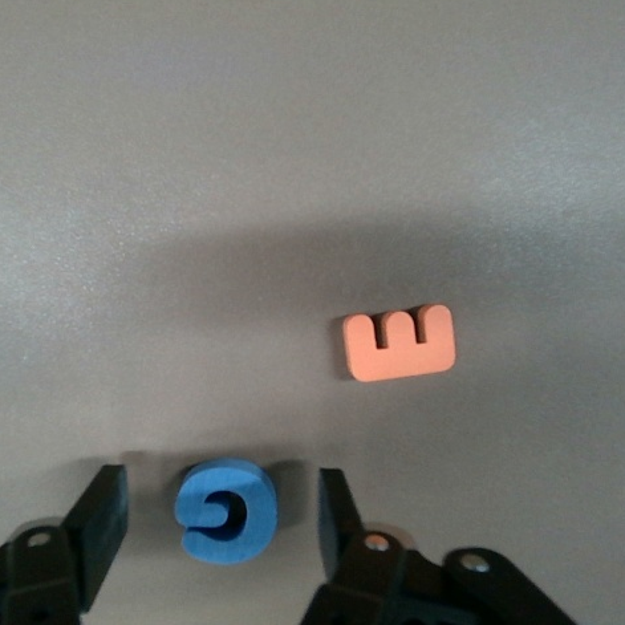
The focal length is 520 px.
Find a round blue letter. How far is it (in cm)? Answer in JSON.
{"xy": [226, 510], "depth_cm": 16.0}
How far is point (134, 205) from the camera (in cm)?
15.8
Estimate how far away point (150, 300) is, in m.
0.160
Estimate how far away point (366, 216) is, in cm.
15.9
